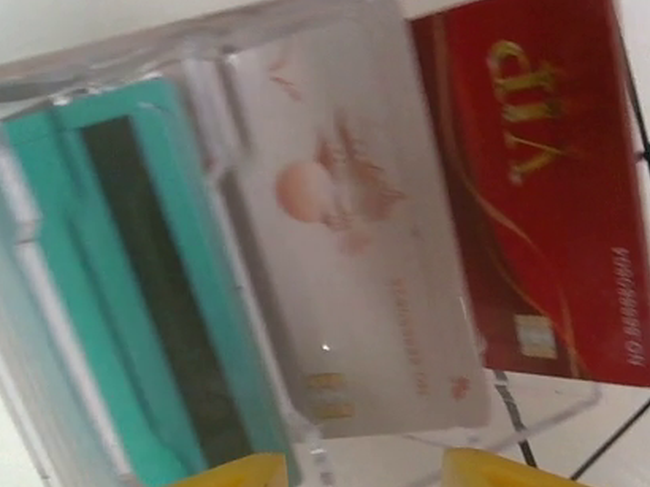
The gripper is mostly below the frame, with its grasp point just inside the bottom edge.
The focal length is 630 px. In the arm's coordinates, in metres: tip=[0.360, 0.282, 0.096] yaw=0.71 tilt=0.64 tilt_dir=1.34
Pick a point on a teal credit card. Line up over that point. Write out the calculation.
Teal credit card: pixel (132, 241)
Where the gripper would land: (274, 415)
Gap right in the picture ~ -0.023 m
Gap up in the picture ~ 0.035 m
Picture right, in the arm's axes = (cos(yaw), sin(yaw)) = (cos(0.71), sin(0.71)) = (0.758, 0.652)
Picture up, in the arm's axes = (-sin(yaw), cos(yaw)) = (-0.652, 0.758)
Move = gap right * picture right + gap up * picture up = -0.023 * (0.758, 0.652) + 0.035 * (-0.652, 0.758) = (-0.040, 0.012) m
Goal = tip + move = (0.360, 0.282) + (-0.040, 0.012) = (0.320, 0.294) m
Distance to move = sqrt((-0.040)**2 + 0.012**2) = 0.042 m
Lined up already (within 0.02 m)? 0.042 >= 0.02, so no
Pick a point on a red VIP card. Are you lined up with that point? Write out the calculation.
Red VIP card: pixel (522, 64)
Where the gripper would land: (274, 415)
Gap right in the picture ~ 0.047 m
Gap up in the picture ~ 0.067 m
Picture right, in the arm's axes = (cos(yaw), sin(yaw)) = (cos(0.71), sin(0.71)) = (0.758, 0.652)
Picture up, in the arm's axes = (-sin(yaw), cos(yaw)) = (-0.652, 0.758)
Move = gap right * picture right + gap up * picture up = 0.047 * (0.758, 0.652) + 0.067 * (-0.652, 0.758) = (-0.008, 0.081) m
Goal = tip + move = (0.360, 0.282) + (-0.008, 0.081) = (0.352, 0.363) m
Distance to move = sqrt((-0.008)**2 + 0.081**2) = 0.081 m
Lined up (within 0.02 m)? 0.081 >= 0.02, so no
